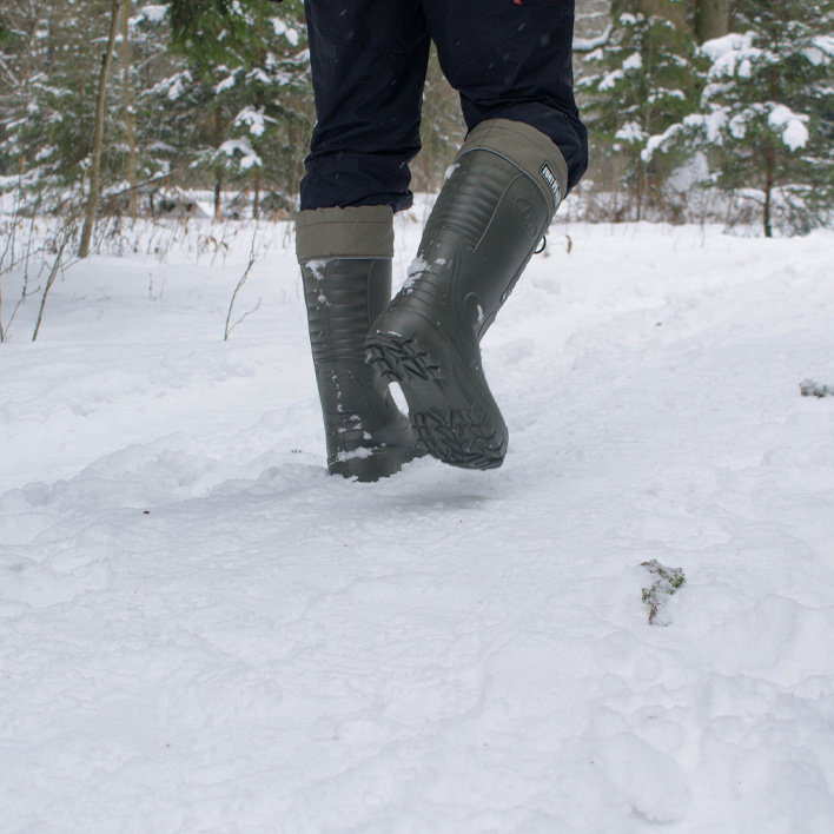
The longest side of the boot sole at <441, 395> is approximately 28 centimeters.
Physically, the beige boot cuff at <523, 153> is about 17 centimeters in length.
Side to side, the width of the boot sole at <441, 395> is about 12 centimeters.
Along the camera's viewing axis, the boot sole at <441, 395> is 175 centimeters out.
